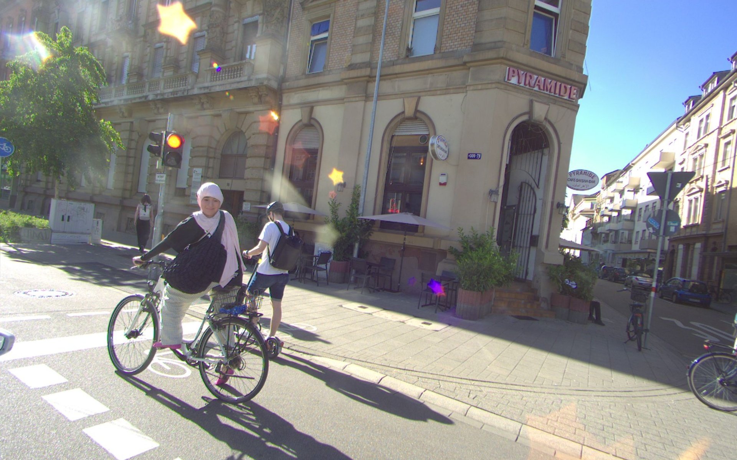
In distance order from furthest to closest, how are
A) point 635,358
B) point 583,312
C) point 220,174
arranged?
point 220,174 → point 583,312 → point 635,358

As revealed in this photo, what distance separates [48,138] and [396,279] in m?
12.3

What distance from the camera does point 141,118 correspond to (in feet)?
61.5

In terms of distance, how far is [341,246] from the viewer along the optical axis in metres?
11.0

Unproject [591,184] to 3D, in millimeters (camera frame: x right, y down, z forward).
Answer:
(6686, -1628, 11424)

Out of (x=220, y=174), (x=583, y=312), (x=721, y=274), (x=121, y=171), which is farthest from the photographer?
(x=721, y=274)

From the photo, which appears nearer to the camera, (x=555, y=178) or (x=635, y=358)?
(x=635, y=358)

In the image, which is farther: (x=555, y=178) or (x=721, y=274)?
(x=721, y=274)

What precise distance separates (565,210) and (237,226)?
954 cm

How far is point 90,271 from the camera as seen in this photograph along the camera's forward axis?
8742mm

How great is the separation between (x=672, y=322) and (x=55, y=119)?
896 inches

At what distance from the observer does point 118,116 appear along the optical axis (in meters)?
20.0

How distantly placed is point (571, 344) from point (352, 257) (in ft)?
17.4

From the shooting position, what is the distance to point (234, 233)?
342cm

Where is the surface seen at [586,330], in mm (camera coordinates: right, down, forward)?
(5203, 2079, 9102)

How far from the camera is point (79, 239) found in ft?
43.8

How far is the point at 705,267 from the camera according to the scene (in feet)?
90.6

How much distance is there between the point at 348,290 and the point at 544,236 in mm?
5545

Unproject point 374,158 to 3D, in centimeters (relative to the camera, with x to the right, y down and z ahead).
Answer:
(13, -243, 1166)

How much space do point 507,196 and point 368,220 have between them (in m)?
4.55

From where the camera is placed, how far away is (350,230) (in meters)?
11.0

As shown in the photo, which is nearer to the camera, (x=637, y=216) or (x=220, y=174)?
(x=220, y=174)

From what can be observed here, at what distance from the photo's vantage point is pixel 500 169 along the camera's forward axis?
9.82 meters
